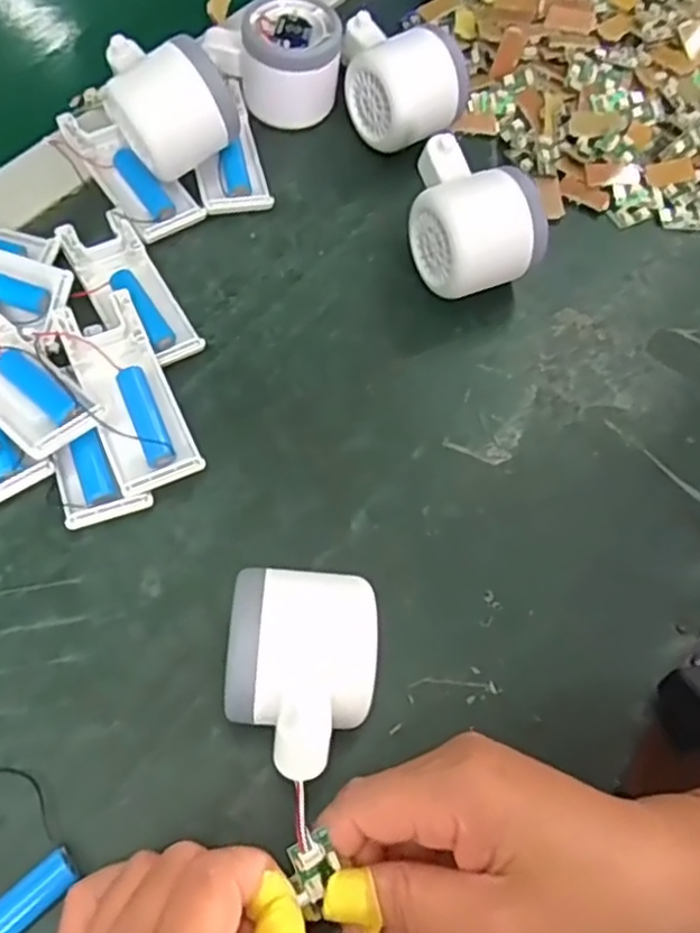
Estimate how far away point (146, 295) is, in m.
0.38
